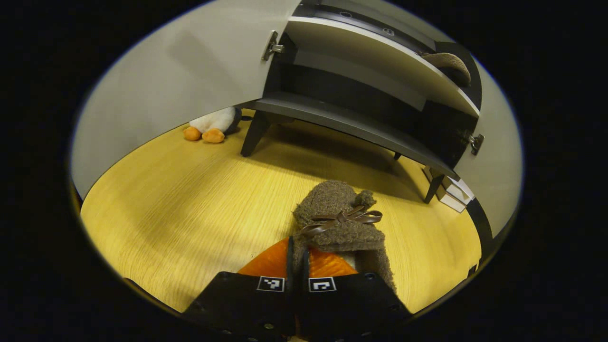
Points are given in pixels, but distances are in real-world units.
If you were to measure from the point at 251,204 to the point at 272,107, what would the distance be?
160 mm

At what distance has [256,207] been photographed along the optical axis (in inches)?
7.49

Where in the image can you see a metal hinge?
(273,46)

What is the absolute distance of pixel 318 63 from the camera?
341 millimetres

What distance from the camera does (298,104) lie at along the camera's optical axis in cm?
23.9

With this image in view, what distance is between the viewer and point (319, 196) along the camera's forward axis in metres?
0.17

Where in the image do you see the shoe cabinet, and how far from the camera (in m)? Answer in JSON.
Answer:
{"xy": [351, 95], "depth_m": 0.398}

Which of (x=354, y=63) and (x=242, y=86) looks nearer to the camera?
(x=242, y=86)

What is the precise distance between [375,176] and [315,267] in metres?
0.31

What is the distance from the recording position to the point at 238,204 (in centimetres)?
18.6

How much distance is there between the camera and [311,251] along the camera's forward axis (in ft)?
0.36

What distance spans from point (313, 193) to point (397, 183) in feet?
0.95

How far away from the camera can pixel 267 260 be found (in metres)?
0.09

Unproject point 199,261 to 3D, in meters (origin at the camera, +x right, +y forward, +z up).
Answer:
(-0.108, 0.104, -0.106)

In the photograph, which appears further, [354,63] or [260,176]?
[354,63]

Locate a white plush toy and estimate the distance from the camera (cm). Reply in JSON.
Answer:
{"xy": [216, 124], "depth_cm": 28.1}

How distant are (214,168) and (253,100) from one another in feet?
0.47

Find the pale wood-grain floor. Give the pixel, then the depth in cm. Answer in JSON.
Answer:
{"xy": [190, 204], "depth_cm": 15.9}

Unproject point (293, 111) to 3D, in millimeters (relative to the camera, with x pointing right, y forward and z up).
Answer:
(-13, 206, 102)

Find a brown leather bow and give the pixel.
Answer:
(343,219)

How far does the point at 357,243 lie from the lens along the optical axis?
104 millimetres

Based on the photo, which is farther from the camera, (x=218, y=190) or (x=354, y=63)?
(x=354, y=63)
